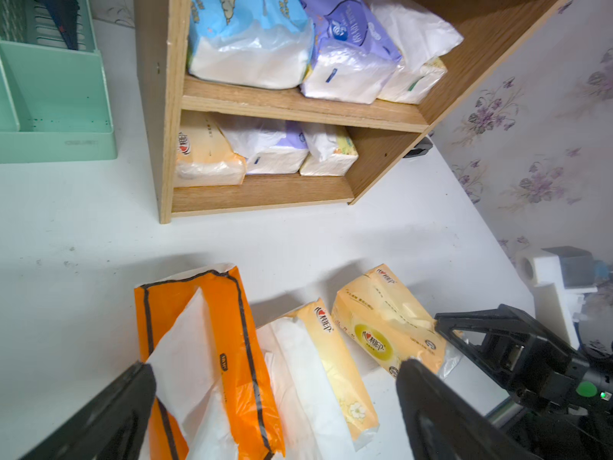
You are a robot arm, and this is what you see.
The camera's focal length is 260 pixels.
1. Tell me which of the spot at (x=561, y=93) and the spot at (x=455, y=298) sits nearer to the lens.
the spot at (x=455, y=298)
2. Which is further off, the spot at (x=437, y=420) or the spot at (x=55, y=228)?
the spot at (x=55, y=228)
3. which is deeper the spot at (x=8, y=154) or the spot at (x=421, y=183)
the spot at (x=421, y=183)
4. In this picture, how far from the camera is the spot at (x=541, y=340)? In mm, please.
271 millimetres
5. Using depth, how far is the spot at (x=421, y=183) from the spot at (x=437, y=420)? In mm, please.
621 millimetres
